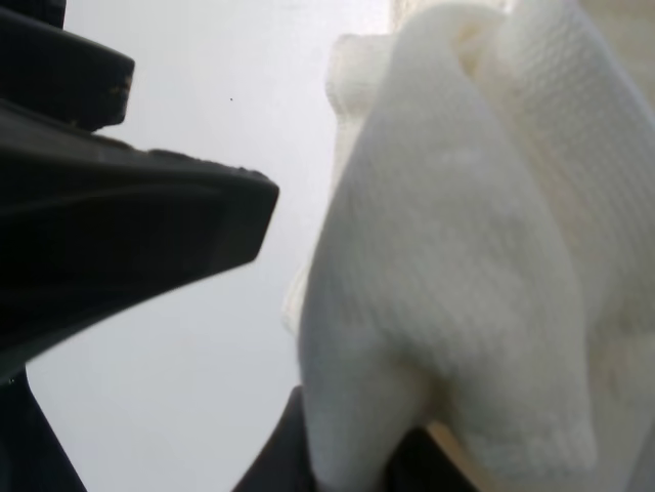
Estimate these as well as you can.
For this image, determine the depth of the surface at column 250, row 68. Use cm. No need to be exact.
That's 24 centimeters.
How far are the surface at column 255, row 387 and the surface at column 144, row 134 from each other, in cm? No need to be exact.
The distance is about 14 centimeters.
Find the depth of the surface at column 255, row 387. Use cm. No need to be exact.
26 centimeters or so.
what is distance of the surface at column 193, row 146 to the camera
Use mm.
Looks like 278 millimeters.
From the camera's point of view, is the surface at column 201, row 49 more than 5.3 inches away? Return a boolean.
True
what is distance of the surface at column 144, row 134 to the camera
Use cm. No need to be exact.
Its depth is about 31 centimeters.
